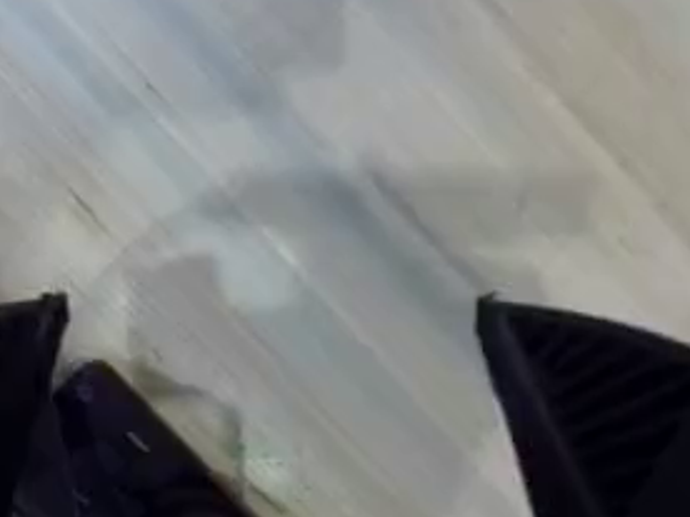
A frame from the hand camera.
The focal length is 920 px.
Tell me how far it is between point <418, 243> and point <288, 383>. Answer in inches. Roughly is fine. 4 in
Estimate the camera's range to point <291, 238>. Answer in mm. 432 mm
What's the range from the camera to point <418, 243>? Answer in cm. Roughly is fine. 44 cm
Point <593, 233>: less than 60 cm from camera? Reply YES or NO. YES
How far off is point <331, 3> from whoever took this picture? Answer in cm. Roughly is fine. 42 cm
